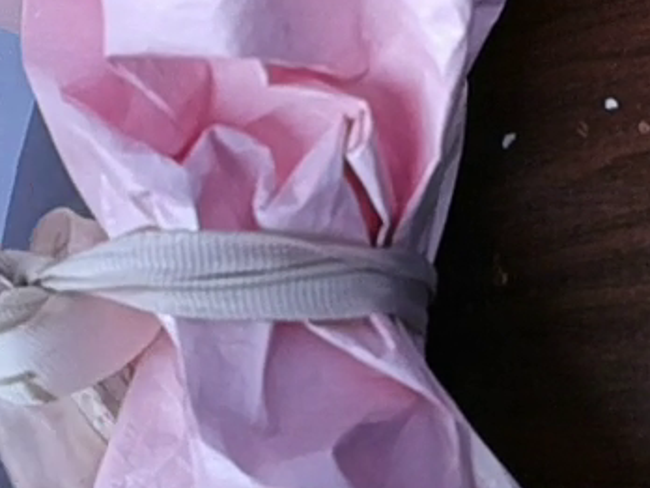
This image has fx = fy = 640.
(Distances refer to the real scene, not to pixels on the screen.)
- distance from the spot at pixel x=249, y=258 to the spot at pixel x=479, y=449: 3.7 centimetres
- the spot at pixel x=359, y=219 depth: 7.7 centimetres
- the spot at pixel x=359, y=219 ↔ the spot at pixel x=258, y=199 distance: 1.3 centimetres
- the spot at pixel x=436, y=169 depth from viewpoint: 8.0 centimetres
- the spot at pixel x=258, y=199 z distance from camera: 7.5 centimetres
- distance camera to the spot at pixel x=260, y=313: 7.2 centimetres
